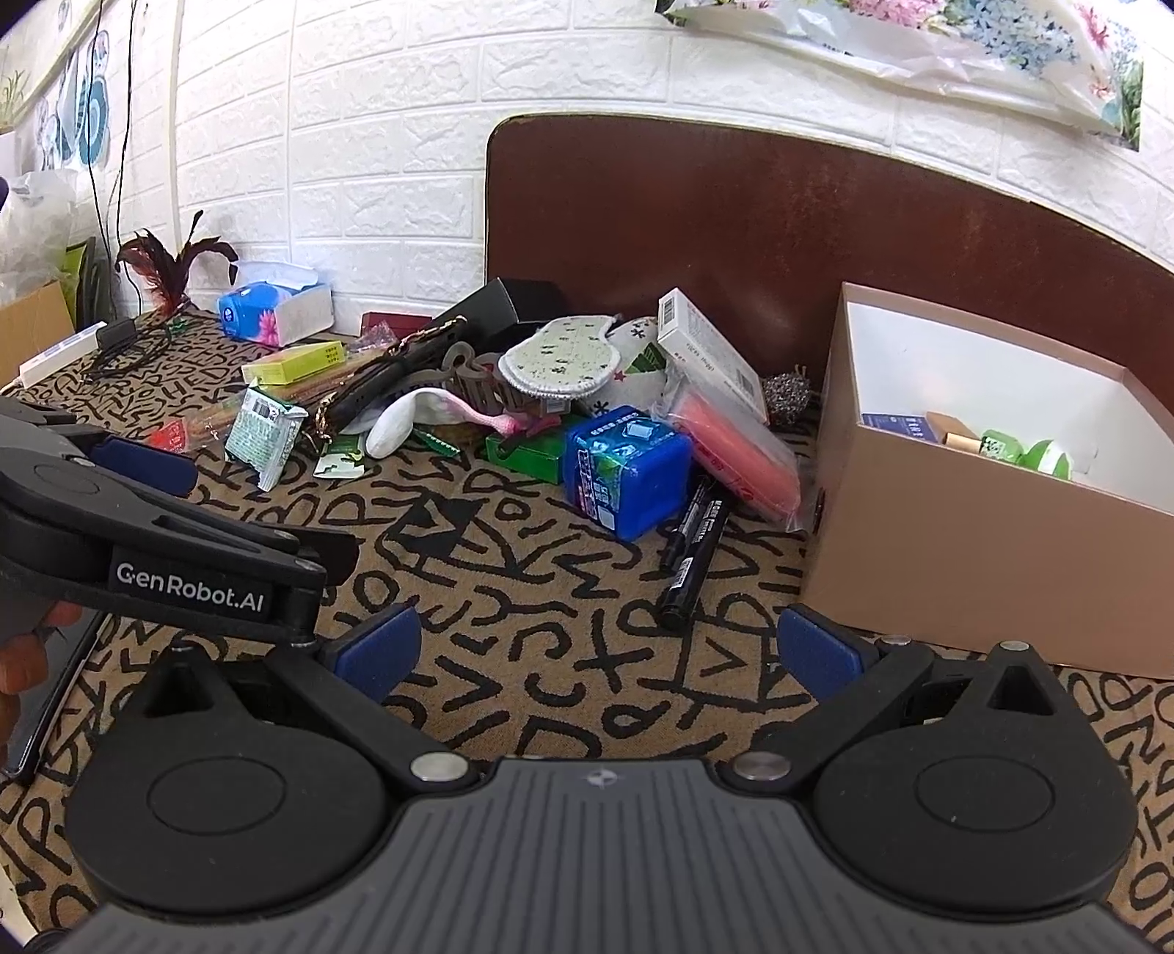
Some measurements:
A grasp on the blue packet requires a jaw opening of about 82 millimetres.
